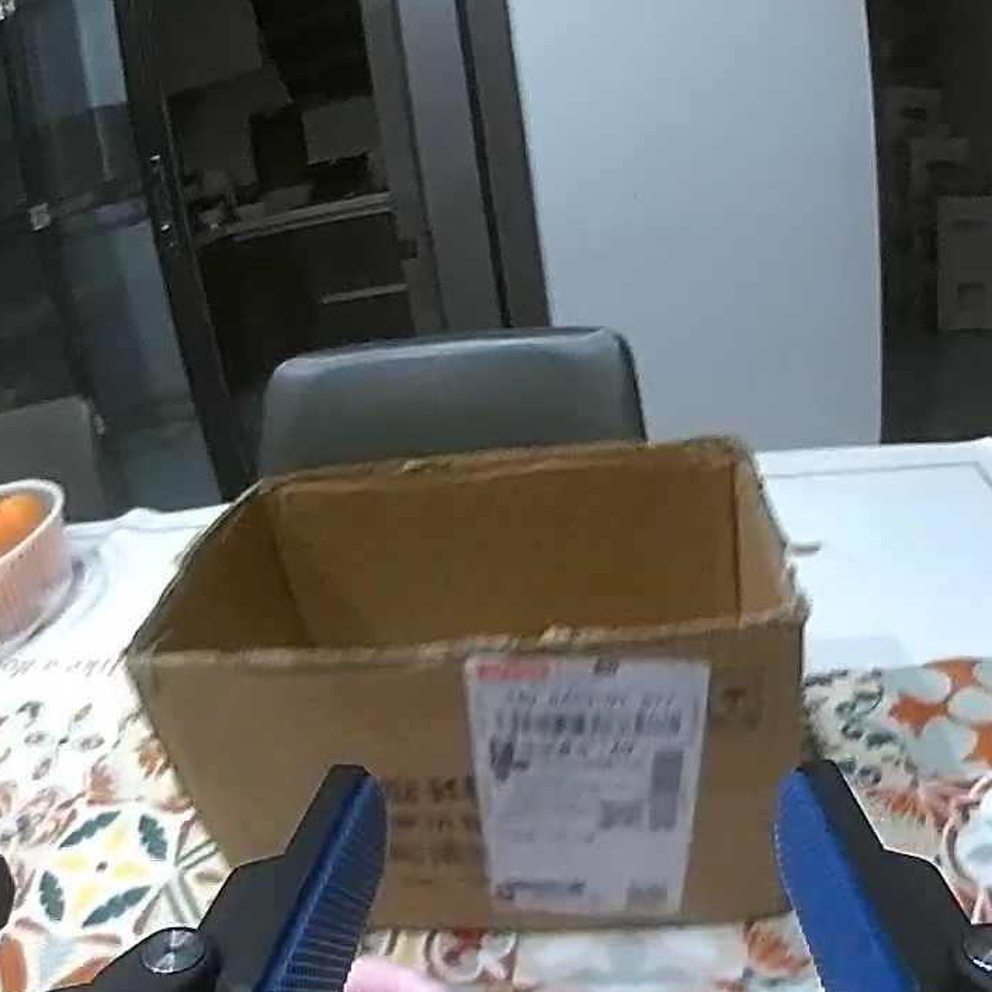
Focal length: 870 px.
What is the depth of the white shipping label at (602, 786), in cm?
29.0
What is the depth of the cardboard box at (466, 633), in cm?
37.3
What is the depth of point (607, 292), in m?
1.441
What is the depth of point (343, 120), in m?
3.273
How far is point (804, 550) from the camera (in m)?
0.569
